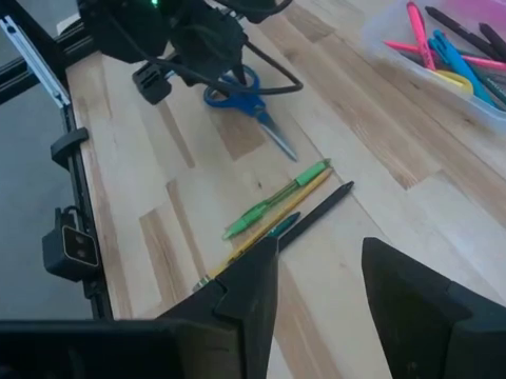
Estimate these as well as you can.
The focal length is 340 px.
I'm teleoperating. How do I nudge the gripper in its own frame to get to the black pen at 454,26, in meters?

Right: 0.191 m, up: 0.099 m and forward: 0.364 m.

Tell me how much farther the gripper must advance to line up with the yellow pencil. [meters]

0.251 m.

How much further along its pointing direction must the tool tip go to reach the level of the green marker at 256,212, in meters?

0.237 m.

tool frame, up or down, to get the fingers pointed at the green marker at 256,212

Down.

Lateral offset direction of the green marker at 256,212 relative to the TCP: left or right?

Left.

